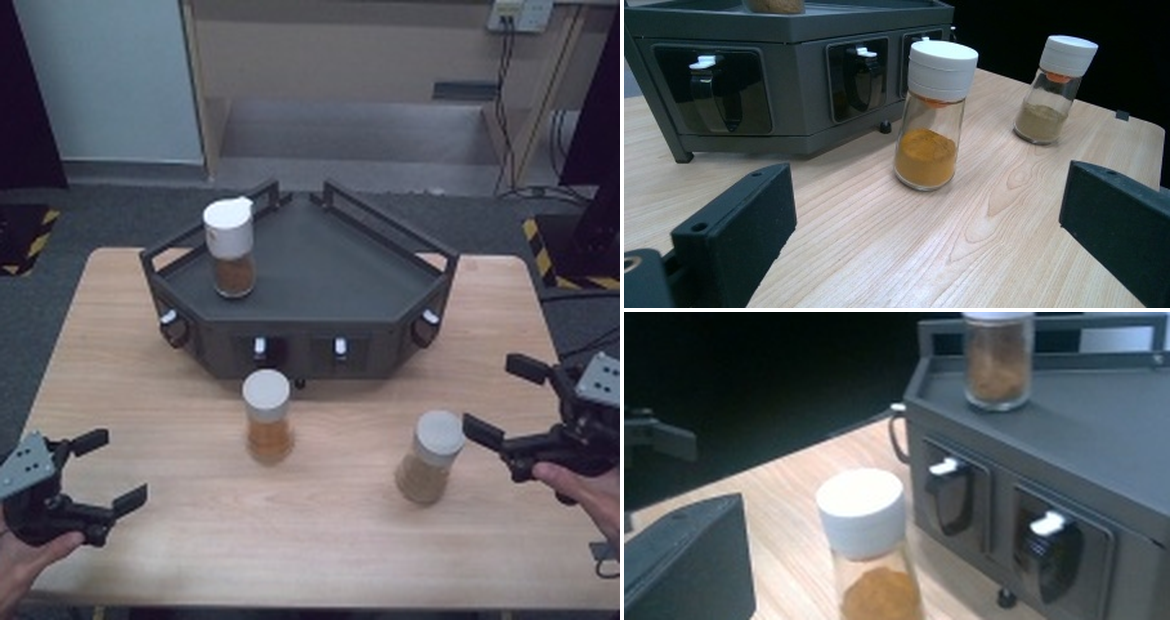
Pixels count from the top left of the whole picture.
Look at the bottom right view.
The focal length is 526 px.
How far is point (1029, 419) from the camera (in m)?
0.476
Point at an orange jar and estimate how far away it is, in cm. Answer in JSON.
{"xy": [875, 567], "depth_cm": 36.2}
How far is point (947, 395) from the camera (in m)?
0.526
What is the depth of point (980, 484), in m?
0.421
